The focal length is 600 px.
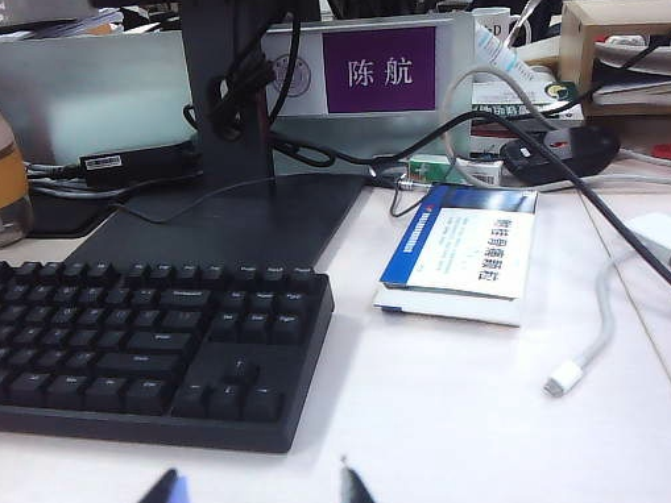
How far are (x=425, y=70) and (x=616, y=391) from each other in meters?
0.36

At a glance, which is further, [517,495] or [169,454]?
[169,454]

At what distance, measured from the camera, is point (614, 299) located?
414mm

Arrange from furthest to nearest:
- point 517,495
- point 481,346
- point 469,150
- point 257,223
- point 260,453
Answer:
point 469,150 → point 257,223 → point 481,346 → point 260,453 → point 517,495

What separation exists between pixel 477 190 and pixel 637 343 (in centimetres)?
21.2

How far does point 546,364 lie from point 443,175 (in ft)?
0.89

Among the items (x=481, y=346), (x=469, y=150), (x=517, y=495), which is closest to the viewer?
(x=517, y=495)

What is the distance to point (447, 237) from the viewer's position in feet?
1.52

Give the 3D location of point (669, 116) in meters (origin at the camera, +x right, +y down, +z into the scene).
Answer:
(0.332, -0.135, 0.609)

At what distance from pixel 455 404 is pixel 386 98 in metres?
0.35

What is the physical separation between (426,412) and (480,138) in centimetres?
37.0

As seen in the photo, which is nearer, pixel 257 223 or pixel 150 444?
pixel 150 444

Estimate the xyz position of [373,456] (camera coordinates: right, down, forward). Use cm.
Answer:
(1.9, 10.4, 30.6)

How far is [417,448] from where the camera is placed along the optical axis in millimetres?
308

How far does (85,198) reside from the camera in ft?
2.09

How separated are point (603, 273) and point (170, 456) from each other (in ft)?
1.06

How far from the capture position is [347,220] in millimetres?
561

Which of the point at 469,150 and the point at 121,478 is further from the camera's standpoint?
the point at 469,150

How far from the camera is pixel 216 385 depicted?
0.32m

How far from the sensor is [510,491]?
28.1 centimetres

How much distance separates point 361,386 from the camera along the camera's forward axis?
0.35 m

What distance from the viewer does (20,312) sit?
384 millimetres

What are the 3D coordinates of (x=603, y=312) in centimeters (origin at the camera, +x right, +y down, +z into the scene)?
(17.5, 4.0, 39.8)
